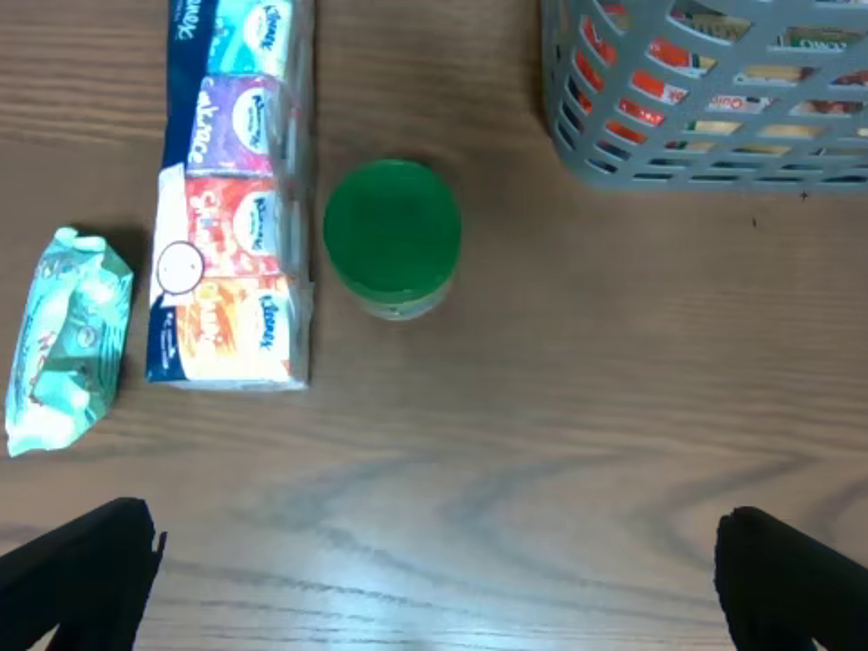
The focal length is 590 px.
[request] To make the round green-lidded jar bump the small pale green packet at (67, 340) by a sideways shove, should the shove go rightward or leftward, as the camera sees it?
[A] rightward [B] leftward
[reply] [B] leftward
[request] Which way would a fan aimed from the small pale green packet at (67, 340) at the round green-lidded jar push the air, right or left as seen by the camera?
[A] right [B] left
[reply] [A] right
[request] If a scanner read this picture from top to bottom, which of the small pale green packet at (67, 340) or the round green-lidded jar would get scanned first?
[A] the round green-lidded jar [B] the small pale green packet
[reply] [A] the round green-lidded jar
[request] If the photo were flipped upside down, which of the round green-lidded jar or the small pale green packet at (67, 340) would end up nearer the top edge?
[A] the small pale green packet [B] the round green-lidded jar
[reply] [A] the small pale green packet
